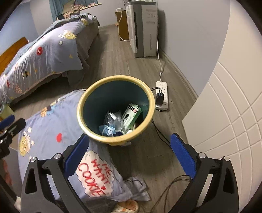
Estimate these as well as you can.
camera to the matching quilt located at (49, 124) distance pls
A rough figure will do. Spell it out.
thirty-three centimetres
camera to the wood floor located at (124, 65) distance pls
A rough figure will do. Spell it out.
eighty-nine centimetres
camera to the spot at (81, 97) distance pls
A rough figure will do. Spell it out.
thirty-four centimetres
